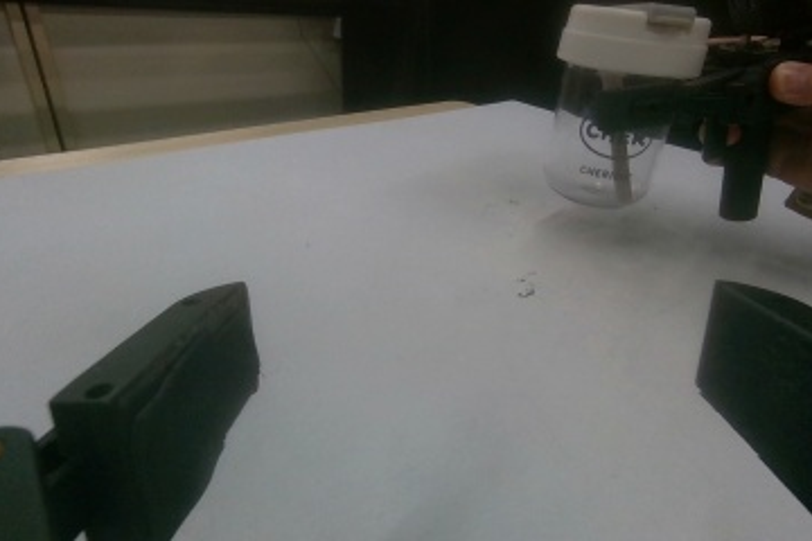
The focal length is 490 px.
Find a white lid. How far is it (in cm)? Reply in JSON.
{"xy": [646, 39], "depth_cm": 25.7}
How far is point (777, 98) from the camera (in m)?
0.253
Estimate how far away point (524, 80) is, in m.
1.082
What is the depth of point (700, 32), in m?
0.261
